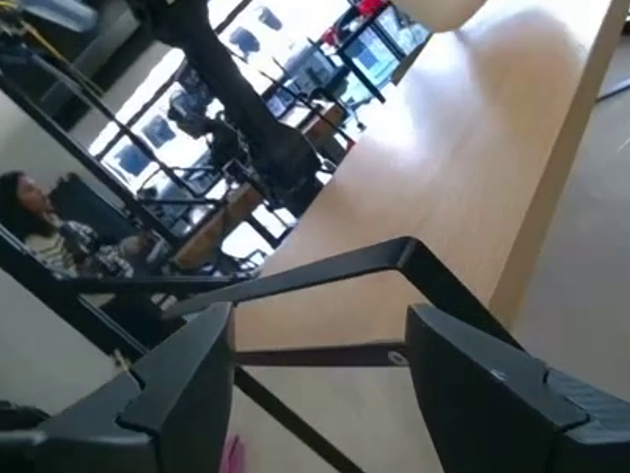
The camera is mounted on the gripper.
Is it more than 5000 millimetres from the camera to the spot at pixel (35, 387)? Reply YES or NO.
NO
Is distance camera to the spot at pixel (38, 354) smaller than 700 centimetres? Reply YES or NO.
YES
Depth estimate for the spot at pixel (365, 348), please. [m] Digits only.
0.177
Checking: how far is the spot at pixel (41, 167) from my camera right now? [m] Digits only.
3.621
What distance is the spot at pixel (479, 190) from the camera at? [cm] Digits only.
19.8
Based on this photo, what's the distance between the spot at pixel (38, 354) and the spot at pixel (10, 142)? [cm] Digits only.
156.3
